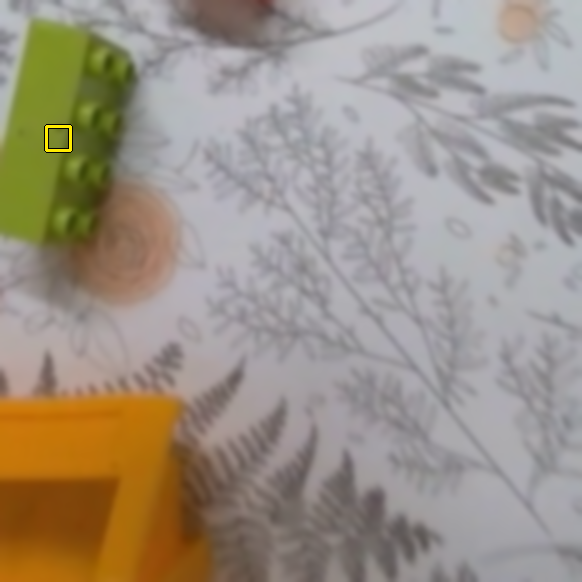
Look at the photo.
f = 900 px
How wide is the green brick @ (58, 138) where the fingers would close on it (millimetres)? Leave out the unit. 36
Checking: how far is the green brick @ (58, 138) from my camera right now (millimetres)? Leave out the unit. 258
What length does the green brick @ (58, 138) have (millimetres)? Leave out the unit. 62
